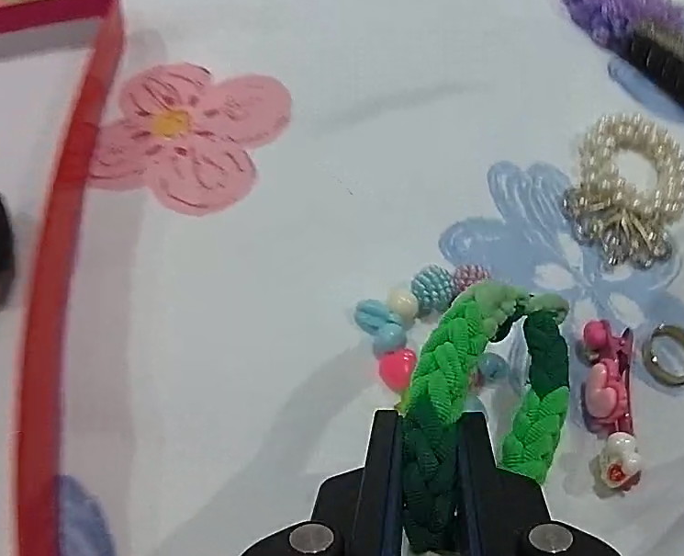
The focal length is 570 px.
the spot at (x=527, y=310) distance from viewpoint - 136 mm
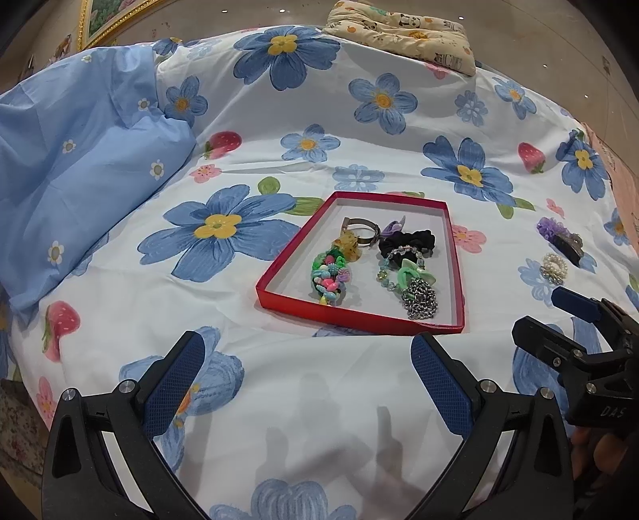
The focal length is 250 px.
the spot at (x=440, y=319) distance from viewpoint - 223 mm
